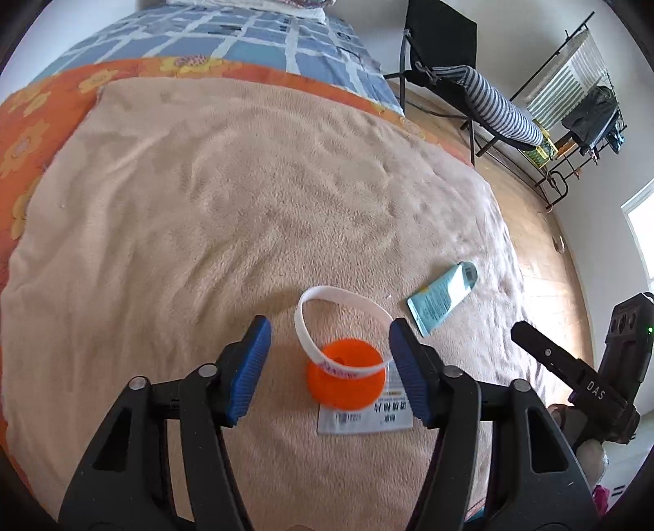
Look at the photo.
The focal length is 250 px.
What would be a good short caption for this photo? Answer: Gripper above small items on a beige cloth
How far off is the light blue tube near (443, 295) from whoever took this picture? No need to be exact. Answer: The camera is 22 centimeters from the light blue tube near (443, 295).
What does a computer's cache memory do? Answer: It keeps frequently used data close to the processor so it can be reached quickly.
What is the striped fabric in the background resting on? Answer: The striped fabric is draped on a black chair.
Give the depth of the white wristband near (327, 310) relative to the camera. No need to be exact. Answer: 17 centimeters.
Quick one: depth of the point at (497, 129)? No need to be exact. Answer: Somewhere near 70 centimeters.
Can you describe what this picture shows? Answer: A black gripper with blue-padded fingertips hovers over a beige cloth holding a white band, a round orange object, a white printed packet and a teal tube, with a bed and a chair in the background.
